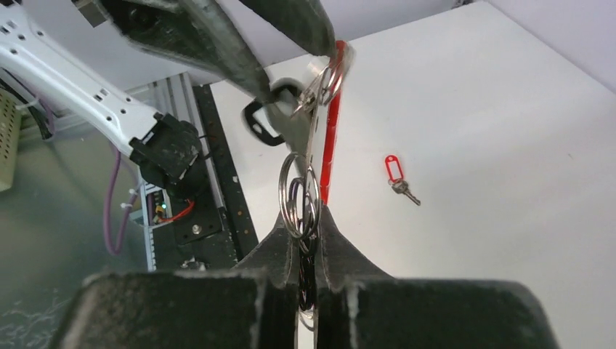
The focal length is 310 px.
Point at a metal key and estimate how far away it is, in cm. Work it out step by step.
Location: (401, 185)
Opposite edges: (394, 181), (419, 205)
Size in pixels = sqrt((419 - 394)^2 + (205 - 181)^2) = 35 px
Real size ≈ 5.3 cm
Distance = focal length * real size / size in pixels = 310 * 5.3 / 35 = 46.9 cm
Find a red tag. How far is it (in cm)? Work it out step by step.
Location: (392, 163)
Opposite edges: (389, 156), (397, 179)
Size in pixels = sqrt((397 - 389)^2 + (179 - 156)^2) = 24 px
Real size ≈ 4.1 cm
Distance = focal length * real size / size in pixels = 310 * 4.1 / 24 = 53.0 cm
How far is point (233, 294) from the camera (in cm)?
3.2
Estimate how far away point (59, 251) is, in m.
0.483
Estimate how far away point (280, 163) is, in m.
0.549
